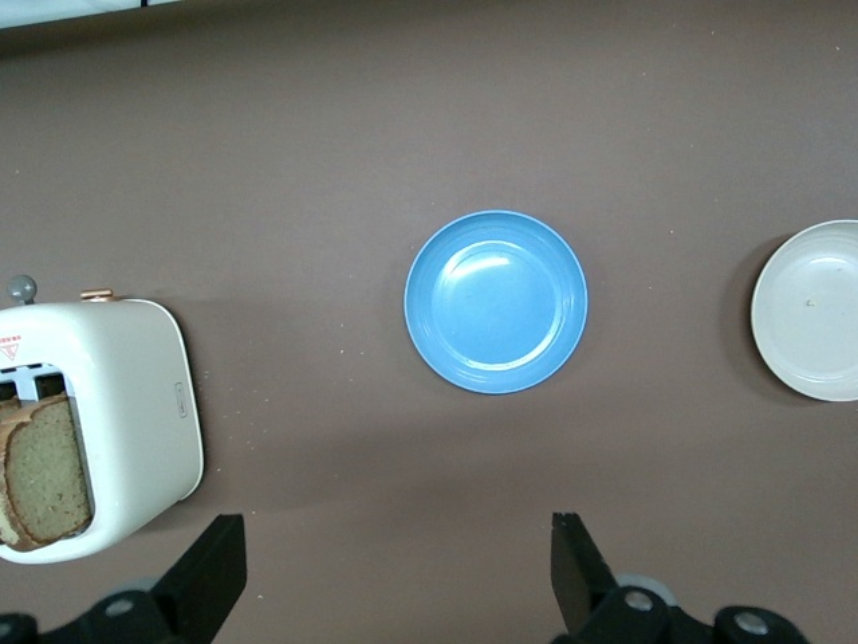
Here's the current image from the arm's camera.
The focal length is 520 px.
In the depth comparison of the toaster and the blue plate @ x=496, y=302, the closer one is the toaster.
The actual distance between the beige plate @ x=810, y=313 and the toaster @ x=129, y=401 is close to 712 millimeters.
In camera coordinates, the beige plate @ x=810, y=313 has a depth of 576 millimeters.
For the blue plate @ x=496, y=302, the width is 200 millimeters.
